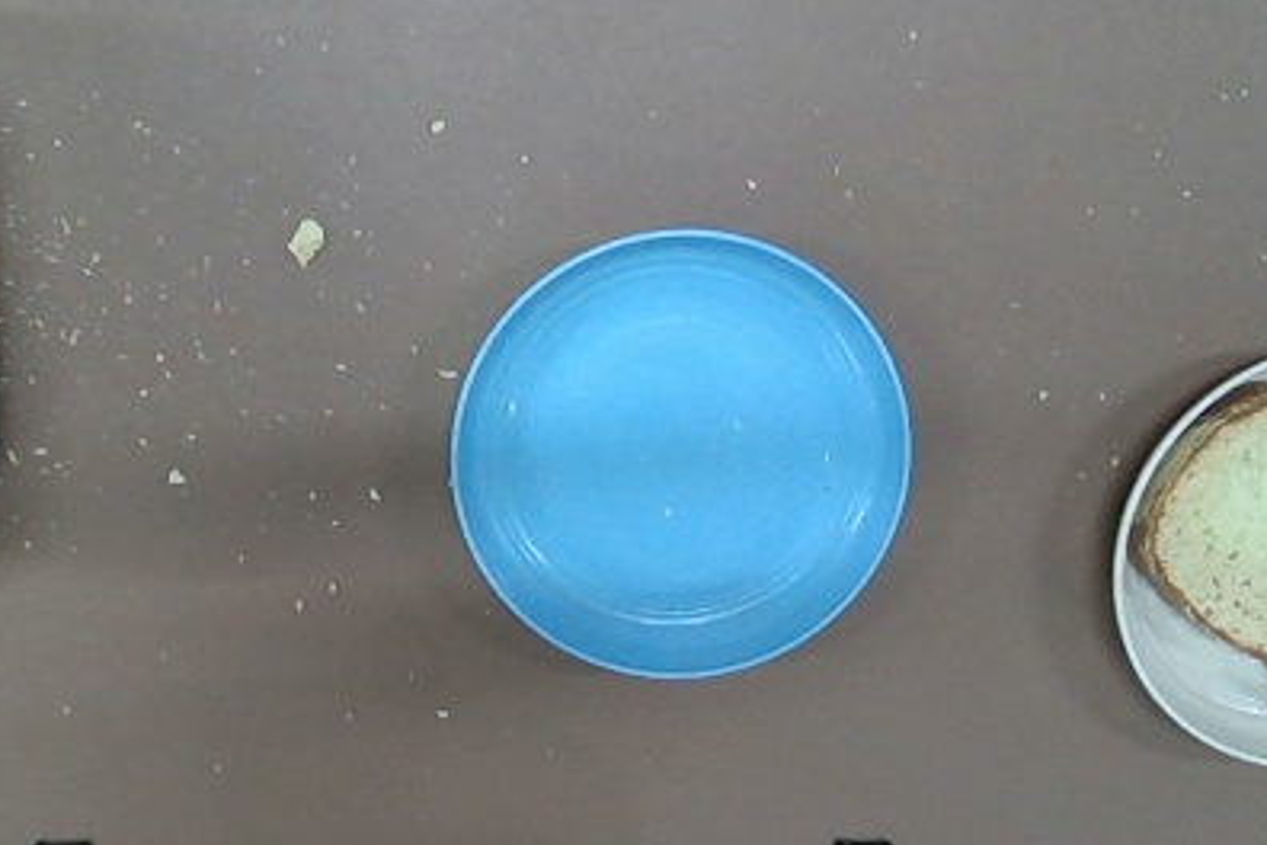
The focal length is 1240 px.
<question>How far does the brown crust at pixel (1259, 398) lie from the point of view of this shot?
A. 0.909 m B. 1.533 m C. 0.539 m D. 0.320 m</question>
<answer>C. 0.539 m</answer>
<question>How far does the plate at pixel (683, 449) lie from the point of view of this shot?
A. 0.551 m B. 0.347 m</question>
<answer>A. 0.551 m</answer>
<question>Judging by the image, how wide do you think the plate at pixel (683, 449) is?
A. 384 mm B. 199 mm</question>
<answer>B. 199 mm</answer>
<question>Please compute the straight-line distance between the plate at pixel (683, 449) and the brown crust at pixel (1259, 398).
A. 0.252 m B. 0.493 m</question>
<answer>A. 0.252 m</answer>
